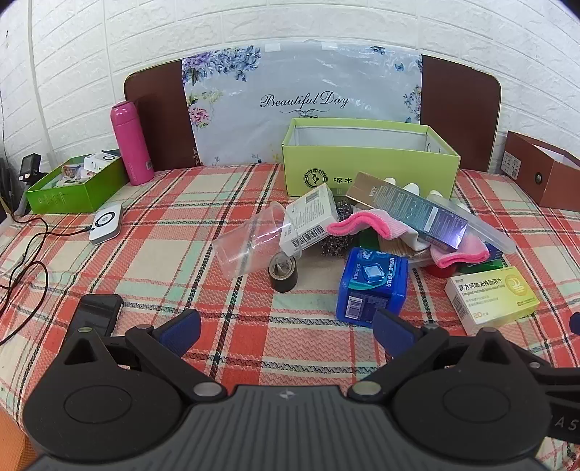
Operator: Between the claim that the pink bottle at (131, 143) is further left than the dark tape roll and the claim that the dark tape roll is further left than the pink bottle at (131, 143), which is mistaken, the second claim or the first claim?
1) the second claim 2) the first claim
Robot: 1
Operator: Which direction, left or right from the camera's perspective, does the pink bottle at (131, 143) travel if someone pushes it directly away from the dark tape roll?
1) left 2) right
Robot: 1
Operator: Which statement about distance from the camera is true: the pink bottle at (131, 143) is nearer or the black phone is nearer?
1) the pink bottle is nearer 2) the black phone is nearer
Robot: 2
